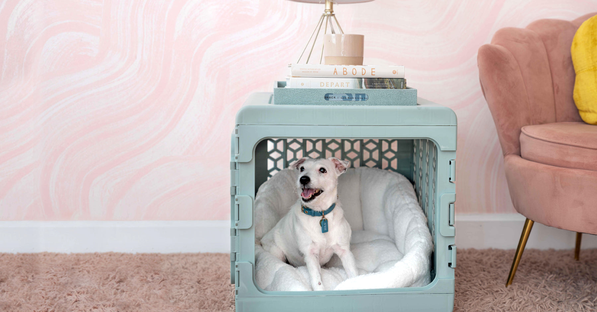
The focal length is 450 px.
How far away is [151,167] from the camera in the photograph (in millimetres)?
1805

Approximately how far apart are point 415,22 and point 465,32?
0.21 metres

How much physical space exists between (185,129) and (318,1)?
73 centimetres

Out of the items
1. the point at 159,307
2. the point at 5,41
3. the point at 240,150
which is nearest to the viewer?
the point at 240,150

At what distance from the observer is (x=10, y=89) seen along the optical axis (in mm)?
1698

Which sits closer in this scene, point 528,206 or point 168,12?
point 528,206

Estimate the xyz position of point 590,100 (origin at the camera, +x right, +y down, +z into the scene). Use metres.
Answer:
(0.97, -0.18, 1.48)

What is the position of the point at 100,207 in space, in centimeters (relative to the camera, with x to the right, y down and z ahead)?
(-81, 21, 182)

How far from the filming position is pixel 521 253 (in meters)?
1.48

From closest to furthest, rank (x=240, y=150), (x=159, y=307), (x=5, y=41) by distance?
(x=240, y=150)
(x=159, y=307)
(x=5, y=41)

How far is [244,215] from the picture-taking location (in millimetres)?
1024

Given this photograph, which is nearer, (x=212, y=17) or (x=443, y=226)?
(x=443, y=226)

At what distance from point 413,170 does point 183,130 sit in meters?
0.91

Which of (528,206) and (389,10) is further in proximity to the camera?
(389,10)

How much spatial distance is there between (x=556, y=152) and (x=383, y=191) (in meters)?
0.53

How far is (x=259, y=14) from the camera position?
174 centimetres

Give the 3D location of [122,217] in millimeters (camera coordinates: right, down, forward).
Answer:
(-724, 251, 1831)

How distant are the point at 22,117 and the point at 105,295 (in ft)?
2.67

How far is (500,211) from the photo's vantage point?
190 cm

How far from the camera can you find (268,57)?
1.76 m

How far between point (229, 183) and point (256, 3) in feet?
2.36

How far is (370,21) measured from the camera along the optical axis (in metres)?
1.76

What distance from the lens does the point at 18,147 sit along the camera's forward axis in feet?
5.74
